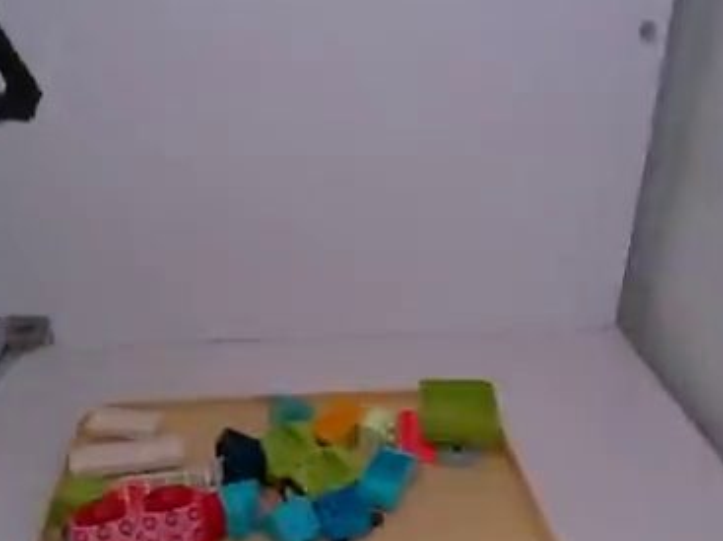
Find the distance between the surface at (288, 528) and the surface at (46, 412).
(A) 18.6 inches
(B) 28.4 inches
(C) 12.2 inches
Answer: C
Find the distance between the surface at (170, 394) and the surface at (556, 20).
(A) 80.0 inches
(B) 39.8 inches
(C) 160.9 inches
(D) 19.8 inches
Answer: D
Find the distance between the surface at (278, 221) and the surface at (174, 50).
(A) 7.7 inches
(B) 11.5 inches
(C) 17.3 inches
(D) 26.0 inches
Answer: A
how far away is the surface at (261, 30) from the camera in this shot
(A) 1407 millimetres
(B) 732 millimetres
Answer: B
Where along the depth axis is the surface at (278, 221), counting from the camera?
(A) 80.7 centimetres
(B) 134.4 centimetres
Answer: A
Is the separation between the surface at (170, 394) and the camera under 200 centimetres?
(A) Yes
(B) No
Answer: A
